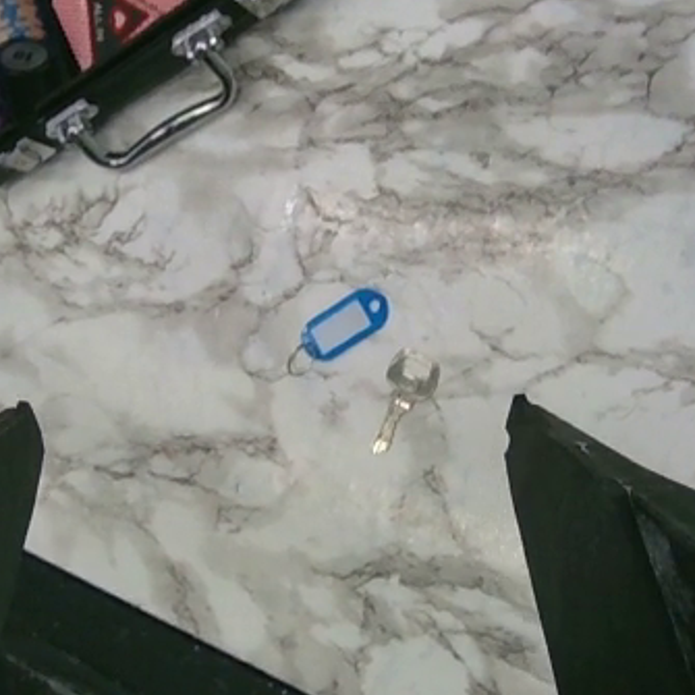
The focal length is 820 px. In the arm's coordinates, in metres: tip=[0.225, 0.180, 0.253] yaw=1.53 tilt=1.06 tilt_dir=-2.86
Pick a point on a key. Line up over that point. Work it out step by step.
Key: at (411, 374)
Going straight down, the gripper lands at: (554, 410)
Error right in the picture ~ -0.067 m
Error up in the picture ~ 0.017 m
Picture right, in the arm's axes = (cos(yaw), sin(yaw)) = (cos(1.53), sin(1.53)) = (0.041, 0.999)
Picture up, in the arm's axes = (-sin(yaw), cos(yaw)) = (-0.999, 0.041)
Move = error right * picture right + error up * picture up = -0.067 * (0.041, 0.999) + 0.017 * (-0.999, 0.041) = (-0.020, -0.066) m
Goal = tip + move = (0.225, 0.180) + (-0.020, -0.066) = (0.205, 0.114) m
Distance to move = sqrt((-0.020)**2 + (-0.066)**2) = 0.069 m
Lined up to begin with (within 0.02 m)? 0.069 >= 0.02, so no
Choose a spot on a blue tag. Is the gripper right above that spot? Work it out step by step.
Blue tag: at (355, 318)
Going straight down, the gripper lands at: (554, 410)
Error right in the picture ~ -0.095 m
Error up in the picture ~ 0.045 m
Picture right, in the arm's axes = (cos(yaw), sin(yaw)) = (cos(1.53), sin(1.53)) = (0.041, 0.999)
Picture up, in the arm's axes = (-sin(yaw), cos(yaw)) = (-0.999, 0.041)
Move = error right * picture right + error up * picture up = -0.095 * (0.041, 0.999) + 0.045 * (-0.999, 0.041) = (-0.049, -0.093) m
Goal = tip + move = (0.225, 0.180) + (-0.049, -0.093) = (0.176, 0.087) m
Distance to move = sqrt((-0.049)**2 + (-0.093)**2) = 0.105 m
Lined up (within 0.02 m)? 0.105 >= 0.02, so no
